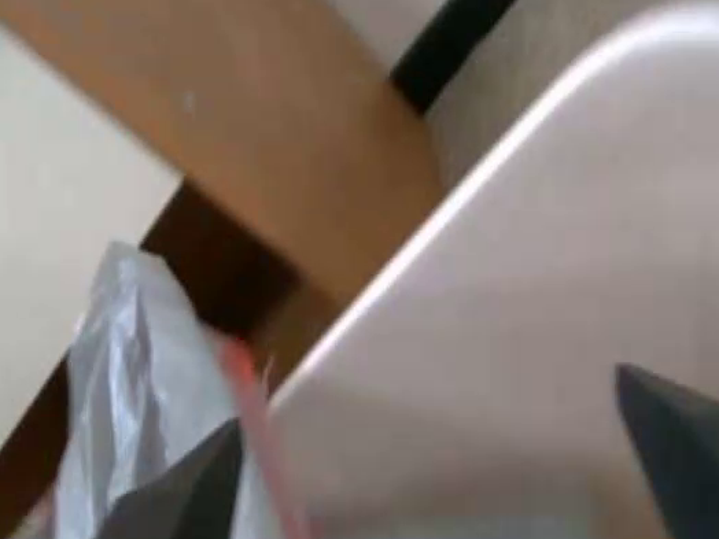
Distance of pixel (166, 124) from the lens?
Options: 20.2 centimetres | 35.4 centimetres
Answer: 35.4 centimetres
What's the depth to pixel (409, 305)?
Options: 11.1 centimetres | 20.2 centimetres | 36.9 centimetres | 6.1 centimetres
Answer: 20.2 centimetres
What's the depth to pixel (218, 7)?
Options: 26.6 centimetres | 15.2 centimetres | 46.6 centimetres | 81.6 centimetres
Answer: 46.6 centimetres
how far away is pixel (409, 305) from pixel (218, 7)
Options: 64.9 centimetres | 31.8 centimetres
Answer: 31.8 centimetres
